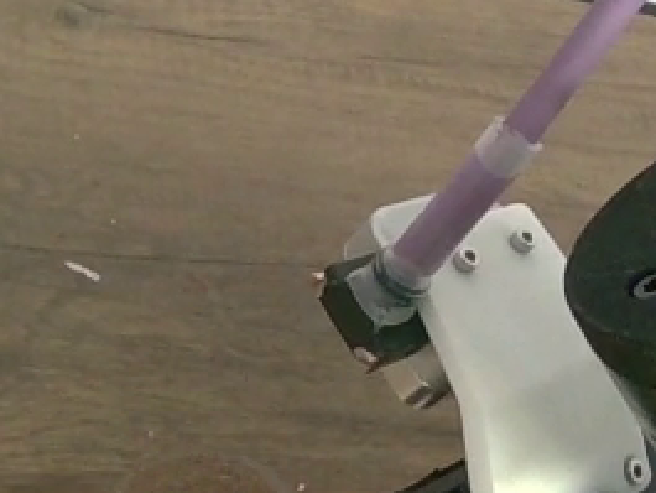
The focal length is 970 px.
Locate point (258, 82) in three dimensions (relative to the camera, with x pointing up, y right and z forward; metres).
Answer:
(0.081, -0.035, 0.481)

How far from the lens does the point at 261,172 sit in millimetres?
446

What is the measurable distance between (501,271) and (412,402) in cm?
3.5

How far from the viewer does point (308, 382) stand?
15.39 inches

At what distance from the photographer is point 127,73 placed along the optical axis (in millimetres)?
449

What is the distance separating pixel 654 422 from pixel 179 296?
0.286 metres

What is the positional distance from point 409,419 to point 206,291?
0.097m

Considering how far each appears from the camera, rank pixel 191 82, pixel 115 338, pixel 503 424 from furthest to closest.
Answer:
pixel 191 82, pixel 115 338, pixel 503 424

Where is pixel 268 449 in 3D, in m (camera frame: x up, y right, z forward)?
(-0.076, -0.023, 0.367)

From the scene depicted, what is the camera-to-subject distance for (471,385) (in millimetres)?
195

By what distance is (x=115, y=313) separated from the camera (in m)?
0.373

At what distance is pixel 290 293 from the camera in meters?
0.414

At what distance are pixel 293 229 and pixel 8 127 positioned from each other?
132 millimetres

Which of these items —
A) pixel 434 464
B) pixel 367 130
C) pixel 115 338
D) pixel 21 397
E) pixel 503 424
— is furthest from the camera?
pixel 367 130

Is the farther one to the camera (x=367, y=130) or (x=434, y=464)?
(x=367, y=130)

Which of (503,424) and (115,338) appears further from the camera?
(115,338)

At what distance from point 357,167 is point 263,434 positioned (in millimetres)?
155

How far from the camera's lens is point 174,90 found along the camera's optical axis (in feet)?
1.491

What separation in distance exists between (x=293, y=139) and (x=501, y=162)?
294 millimetres

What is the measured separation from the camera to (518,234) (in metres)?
0.222

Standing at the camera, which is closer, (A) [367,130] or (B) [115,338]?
(B) [115,338]

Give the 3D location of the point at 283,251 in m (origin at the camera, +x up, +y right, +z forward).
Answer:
(-0.002, -0.020, 0.425)

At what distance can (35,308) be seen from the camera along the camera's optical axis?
0.360 metres
